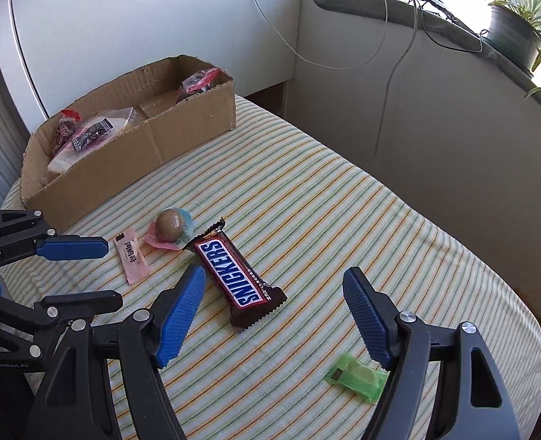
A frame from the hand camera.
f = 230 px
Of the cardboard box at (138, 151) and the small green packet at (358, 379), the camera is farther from the cardboard box.
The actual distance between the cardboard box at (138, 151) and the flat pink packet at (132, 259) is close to 98 mm.
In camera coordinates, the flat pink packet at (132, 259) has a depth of 165 mm.
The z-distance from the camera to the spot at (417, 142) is 435 mm.
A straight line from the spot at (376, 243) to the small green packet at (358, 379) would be 111 mm long.
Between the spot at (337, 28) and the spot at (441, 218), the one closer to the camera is the spot at (337, 28).
